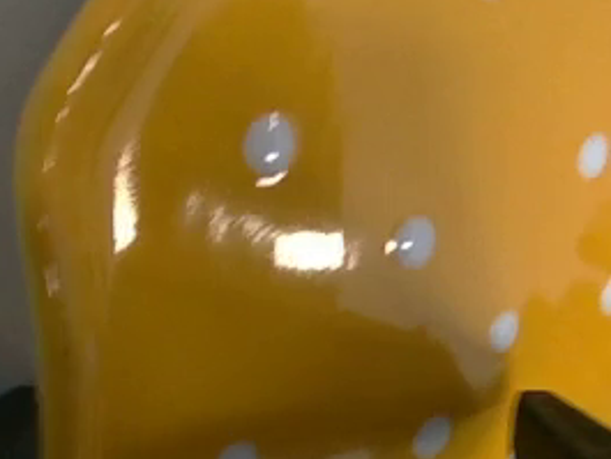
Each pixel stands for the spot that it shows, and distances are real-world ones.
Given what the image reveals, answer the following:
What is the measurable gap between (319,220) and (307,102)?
0.059ft

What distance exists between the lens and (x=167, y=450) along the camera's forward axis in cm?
13.4

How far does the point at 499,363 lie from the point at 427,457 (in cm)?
2.2

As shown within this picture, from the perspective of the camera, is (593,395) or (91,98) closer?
(91,98)

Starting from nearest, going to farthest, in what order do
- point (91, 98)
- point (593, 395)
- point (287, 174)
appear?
point (91, 98)
point (287, 174)
point (593, 395)

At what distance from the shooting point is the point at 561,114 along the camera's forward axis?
0.518ft

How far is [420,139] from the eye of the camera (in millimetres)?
143

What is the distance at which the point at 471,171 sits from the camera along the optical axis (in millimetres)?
150

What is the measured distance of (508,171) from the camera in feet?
0.508

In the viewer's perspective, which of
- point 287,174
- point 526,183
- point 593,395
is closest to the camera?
point 287,174

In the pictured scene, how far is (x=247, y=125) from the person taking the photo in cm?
12.7

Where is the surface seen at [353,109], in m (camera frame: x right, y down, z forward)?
(0.007, -0.018, 0.135)

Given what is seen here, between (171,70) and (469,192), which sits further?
(469,192)

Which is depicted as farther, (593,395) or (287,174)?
(593,395)

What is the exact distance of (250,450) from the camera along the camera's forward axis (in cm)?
14.2

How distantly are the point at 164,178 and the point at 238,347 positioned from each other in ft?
0.097

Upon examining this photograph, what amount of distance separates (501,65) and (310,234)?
0.140ft

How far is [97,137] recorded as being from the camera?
0.114 meters

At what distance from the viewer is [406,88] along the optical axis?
139 mm

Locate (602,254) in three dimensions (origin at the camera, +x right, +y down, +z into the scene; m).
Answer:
(0.057, 0.005, 0.172)

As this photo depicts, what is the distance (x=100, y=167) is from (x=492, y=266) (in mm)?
74

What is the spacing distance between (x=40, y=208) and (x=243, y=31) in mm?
36

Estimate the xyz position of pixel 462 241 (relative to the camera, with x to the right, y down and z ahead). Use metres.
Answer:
(0.027, 0.002, 0.153)
